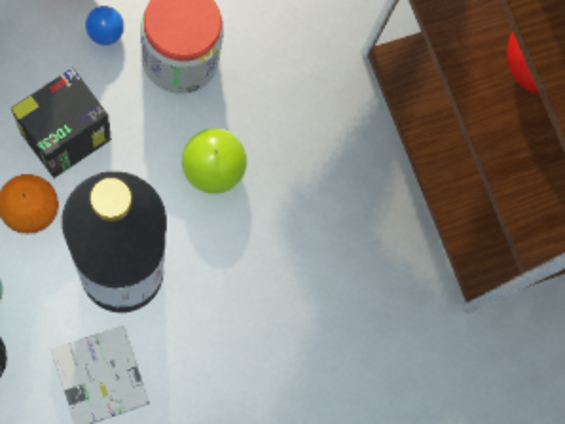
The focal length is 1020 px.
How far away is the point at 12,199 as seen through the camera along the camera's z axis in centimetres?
102.8

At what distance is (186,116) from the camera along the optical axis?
3.712 ft

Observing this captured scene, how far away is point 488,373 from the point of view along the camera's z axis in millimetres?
1104

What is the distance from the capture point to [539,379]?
110.9 centimetres

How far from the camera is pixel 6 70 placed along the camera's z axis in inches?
44.03

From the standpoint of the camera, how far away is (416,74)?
1166mm

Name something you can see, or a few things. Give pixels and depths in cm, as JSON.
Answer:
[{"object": "box", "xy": [63, 122], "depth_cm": 102.4}]

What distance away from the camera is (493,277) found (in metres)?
1.12
